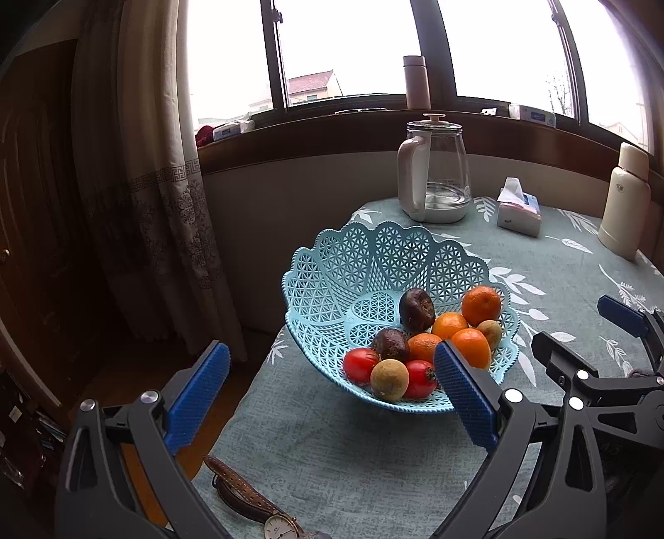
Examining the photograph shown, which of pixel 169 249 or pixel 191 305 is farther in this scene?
pixel 191 305

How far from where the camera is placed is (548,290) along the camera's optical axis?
0.253 m

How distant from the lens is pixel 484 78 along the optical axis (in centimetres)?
52.4

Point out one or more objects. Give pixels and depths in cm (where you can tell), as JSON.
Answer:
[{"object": "light blue lattice basket", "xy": [373, 257], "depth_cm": 29.2}, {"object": "curtain", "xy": [137, 165], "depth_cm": 67.5}, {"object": "wristwatch", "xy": [257, 501]}]

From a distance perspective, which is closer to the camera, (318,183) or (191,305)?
(318,183)

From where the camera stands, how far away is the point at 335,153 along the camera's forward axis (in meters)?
0.657

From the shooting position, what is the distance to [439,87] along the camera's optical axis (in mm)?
582

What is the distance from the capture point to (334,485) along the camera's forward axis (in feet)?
0.415

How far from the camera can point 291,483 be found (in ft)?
0.426

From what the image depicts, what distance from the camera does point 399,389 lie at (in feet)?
0.484

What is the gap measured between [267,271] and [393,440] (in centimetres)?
85.9

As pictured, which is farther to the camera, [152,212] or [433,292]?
[152,212]

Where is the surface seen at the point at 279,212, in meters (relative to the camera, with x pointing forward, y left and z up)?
(0.807, 0.164, 0.195)

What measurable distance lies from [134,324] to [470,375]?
5.220 ft

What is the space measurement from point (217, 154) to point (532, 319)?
0.942 metres

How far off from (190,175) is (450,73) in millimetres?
905

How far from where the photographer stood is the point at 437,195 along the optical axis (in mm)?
434

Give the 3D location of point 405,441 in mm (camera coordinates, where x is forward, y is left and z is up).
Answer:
(149, -54, -122)
